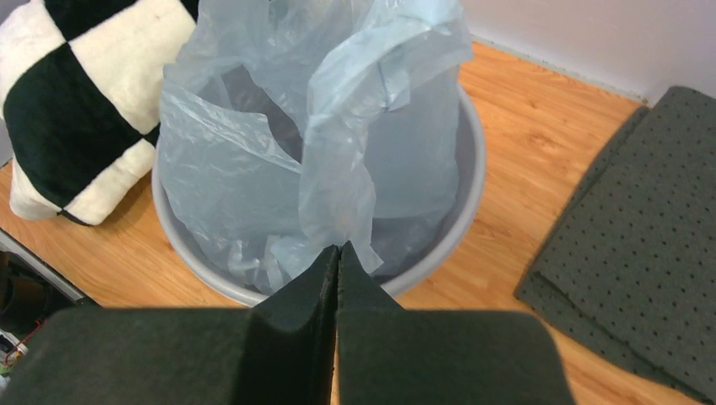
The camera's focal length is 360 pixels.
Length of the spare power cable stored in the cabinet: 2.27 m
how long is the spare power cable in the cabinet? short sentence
The spare power cable is 2.27 m long.
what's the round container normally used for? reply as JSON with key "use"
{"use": "holding trash"}
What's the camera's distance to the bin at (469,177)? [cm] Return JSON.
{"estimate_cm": 25.6}
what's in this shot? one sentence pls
A wrist-camera view of a round bin with a translucent plastic bag in it on a wood-look surface, with a black and white checkered cushion-like item on the left, a folded dark dotted cloth on the right, and dark gripper fingers at the bottom.
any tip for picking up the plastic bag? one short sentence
Pinch a bunched-up fold and lift slowly so the thin plastic doesn't tear.
